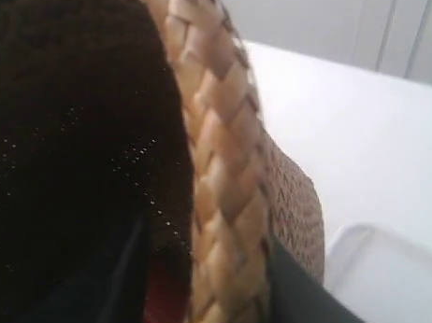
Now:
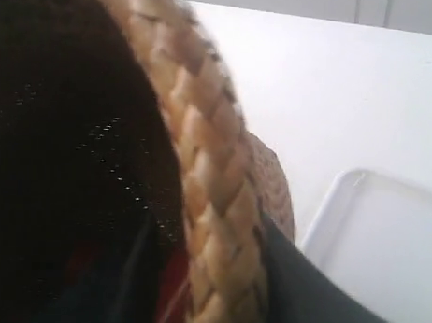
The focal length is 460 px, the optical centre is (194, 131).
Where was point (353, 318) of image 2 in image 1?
on the gripper
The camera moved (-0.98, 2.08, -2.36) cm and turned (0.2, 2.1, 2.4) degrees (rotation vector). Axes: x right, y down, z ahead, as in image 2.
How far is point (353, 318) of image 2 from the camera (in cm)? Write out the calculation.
Match in image 1: it moves with the camera, so can't triangulate
Depth ≈ 6.8 cm
